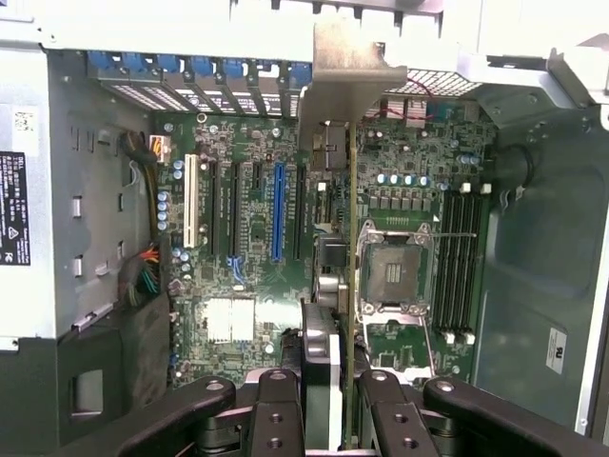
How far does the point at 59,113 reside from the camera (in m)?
0.211

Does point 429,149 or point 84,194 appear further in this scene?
point 429,149

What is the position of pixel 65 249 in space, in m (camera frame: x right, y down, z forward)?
(-0.144, 0.010, 0.224)

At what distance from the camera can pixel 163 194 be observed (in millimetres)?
347

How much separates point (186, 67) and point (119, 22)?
46mm

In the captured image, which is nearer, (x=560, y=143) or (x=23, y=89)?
(x=23, y=89)

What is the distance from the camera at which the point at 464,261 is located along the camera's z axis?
0.369 m

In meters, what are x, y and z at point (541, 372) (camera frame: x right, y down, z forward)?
(0.180, 0.106, 0.280)

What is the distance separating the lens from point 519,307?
1.029 feet

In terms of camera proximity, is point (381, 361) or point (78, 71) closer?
point (78, 71)

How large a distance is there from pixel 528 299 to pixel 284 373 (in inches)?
10.62

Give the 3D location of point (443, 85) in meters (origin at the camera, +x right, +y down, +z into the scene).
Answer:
(0.104, -0.109, 0.276)

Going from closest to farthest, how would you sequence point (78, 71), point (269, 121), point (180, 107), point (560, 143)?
point (78, 71) < point (560, 143) < point (180, 107) < point (269, 121)

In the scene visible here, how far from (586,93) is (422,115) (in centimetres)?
12.7

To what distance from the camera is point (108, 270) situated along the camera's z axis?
0.279 metres

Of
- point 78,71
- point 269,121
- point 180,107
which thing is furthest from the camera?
point 269,121

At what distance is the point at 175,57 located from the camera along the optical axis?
0.224m

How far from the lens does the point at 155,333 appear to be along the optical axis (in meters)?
0.311

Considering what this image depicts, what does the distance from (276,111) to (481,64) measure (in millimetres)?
166

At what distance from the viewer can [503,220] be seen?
1.139 ft

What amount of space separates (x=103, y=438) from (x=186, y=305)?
299 mm

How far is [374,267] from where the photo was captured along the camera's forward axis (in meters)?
0.366

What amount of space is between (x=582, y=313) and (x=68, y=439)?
33.1 centimetres
